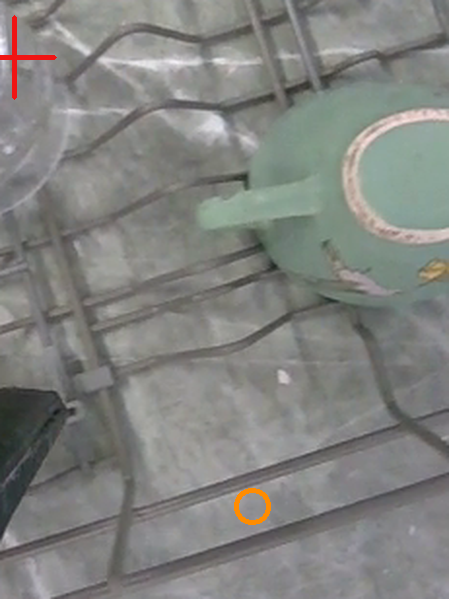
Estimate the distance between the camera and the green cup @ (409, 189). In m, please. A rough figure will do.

0.24 m

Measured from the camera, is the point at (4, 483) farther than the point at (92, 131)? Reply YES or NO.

NO

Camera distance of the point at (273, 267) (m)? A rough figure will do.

0.31 m

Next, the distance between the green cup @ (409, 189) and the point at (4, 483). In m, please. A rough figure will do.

0.17 m

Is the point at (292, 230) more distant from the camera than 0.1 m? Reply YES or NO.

YES

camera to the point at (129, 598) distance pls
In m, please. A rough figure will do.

0.31 m

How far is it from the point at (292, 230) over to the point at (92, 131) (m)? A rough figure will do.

0.09 m

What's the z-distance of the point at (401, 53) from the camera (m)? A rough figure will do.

0.31 m

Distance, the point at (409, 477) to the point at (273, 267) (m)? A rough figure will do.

0.10 m

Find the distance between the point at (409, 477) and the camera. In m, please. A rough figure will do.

0.31 m

